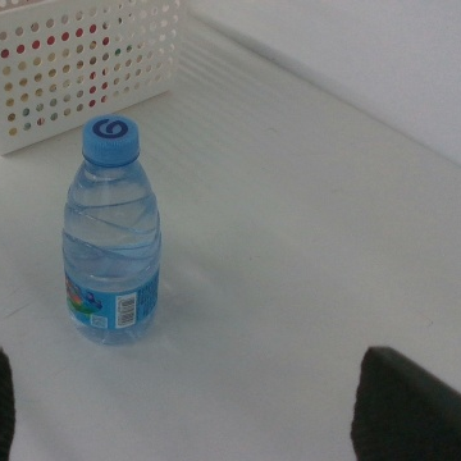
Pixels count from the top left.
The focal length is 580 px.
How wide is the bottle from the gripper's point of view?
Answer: 58 mm.
